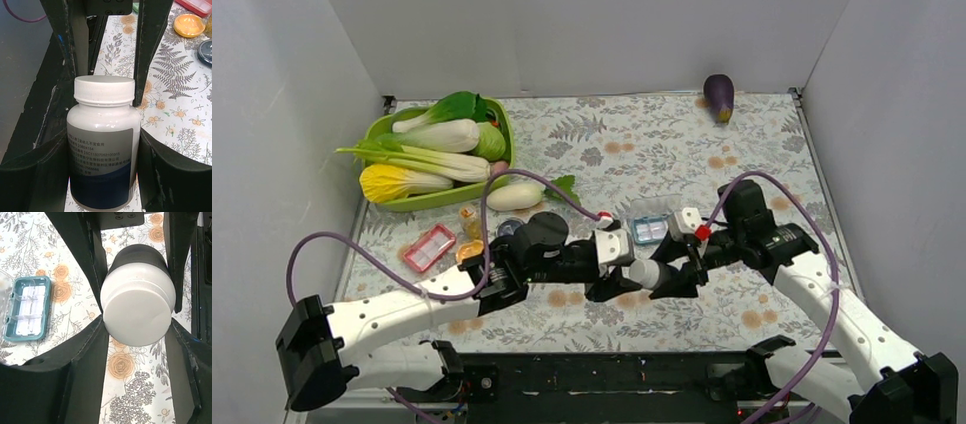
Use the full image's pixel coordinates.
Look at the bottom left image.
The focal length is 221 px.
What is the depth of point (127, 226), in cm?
18.8
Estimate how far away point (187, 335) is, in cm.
11.6
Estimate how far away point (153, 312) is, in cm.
12.3
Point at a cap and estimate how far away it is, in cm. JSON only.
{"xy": [138, 306], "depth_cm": 12.2}
